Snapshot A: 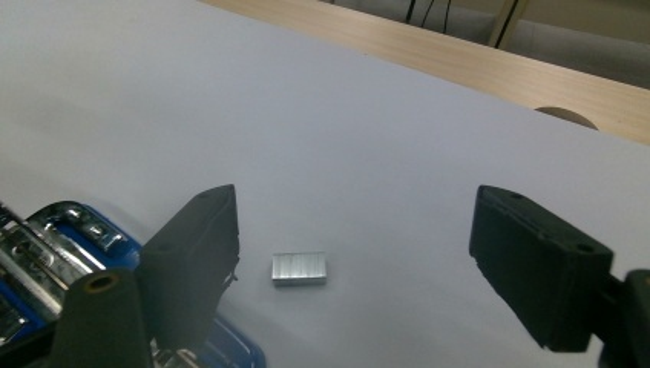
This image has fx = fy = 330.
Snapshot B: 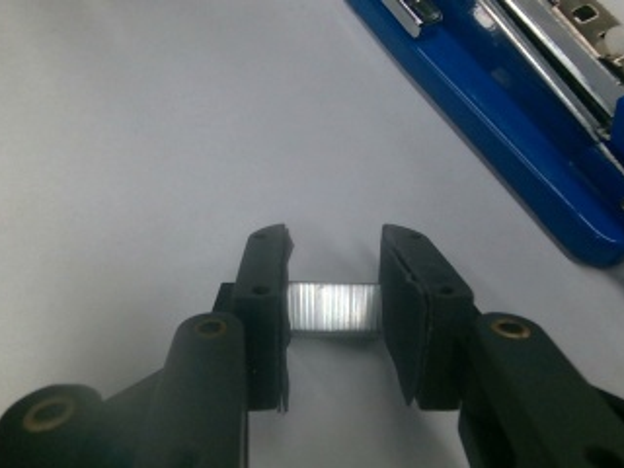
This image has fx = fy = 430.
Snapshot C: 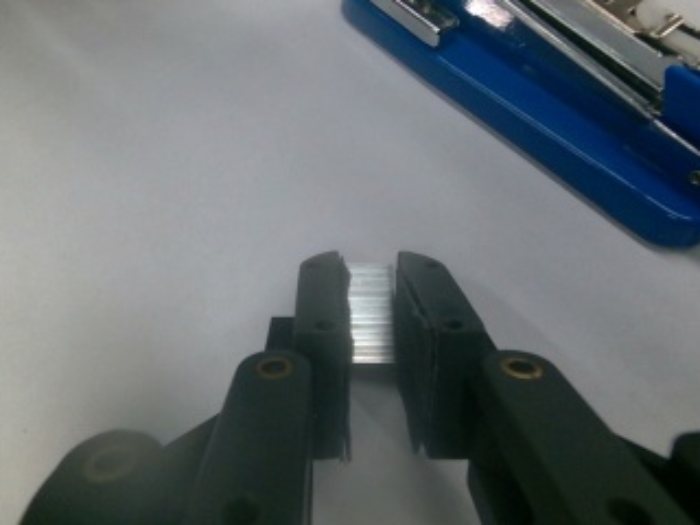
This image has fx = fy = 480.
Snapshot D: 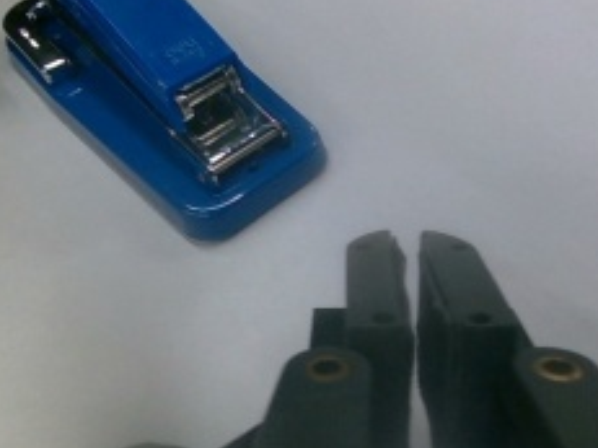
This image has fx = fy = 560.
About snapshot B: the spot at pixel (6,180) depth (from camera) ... 12.4 cm.
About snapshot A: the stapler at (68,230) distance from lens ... 15.0 cm.
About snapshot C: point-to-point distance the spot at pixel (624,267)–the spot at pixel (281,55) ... 12.0 cm.
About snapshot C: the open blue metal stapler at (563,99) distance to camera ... 13.0 cm.
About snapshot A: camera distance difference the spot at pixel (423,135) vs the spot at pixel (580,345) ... 14.0 cm.
